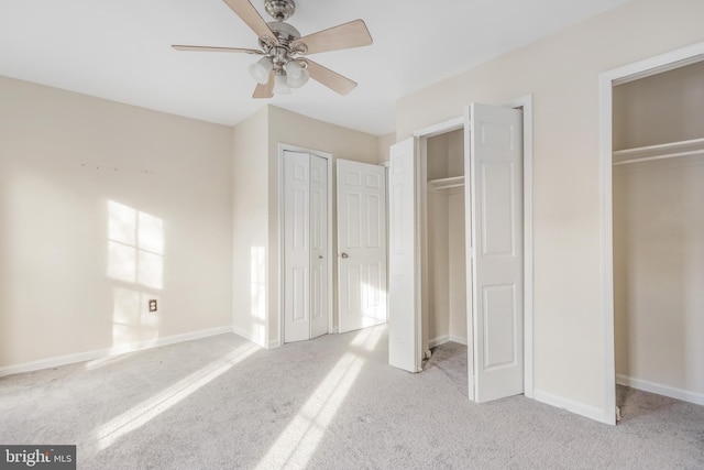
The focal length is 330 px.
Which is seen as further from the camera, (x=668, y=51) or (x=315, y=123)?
(x=315, y=123)

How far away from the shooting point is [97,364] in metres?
3.21

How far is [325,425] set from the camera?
214 centimetres

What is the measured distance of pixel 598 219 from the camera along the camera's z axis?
7.10 feet

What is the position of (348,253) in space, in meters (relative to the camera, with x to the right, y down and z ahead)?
(-0.05, 0.24, 4.29)

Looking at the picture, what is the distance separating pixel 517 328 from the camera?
2521 millimetres

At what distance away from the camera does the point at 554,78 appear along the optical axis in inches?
93.9

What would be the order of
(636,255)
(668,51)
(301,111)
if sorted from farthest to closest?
(301,111)
(636,255)
(668,51)

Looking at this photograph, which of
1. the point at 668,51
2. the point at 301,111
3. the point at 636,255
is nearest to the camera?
the point at 668,51

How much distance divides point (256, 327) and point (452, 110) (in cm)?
311

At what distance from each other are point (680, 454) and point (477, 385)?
1.07 metres

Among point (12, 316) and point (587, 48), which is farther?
point (12, 316)

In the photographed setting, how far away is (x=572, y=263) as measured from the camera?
2283 millimetres

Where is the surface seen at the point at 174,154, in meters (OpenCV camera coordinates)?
(-2.10, -0.95, 3.94)

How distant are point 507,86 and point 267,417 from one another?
3032mm

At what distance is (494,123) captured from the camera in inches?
97.3

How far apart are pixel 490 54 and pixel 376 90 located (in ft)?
3.56

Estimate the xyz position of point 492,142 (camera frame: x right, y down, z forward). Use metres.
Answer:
(1.04, -0.68, 2.46)

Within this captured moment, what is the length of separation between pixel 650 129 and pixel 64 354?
5.50 metres

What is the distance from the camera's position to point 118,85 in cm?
318

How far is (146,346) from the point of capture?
12.1 feet

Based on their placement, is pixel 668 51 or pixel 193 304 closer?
pixel 668 51

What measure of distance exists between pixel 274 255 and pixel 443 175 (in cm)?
217
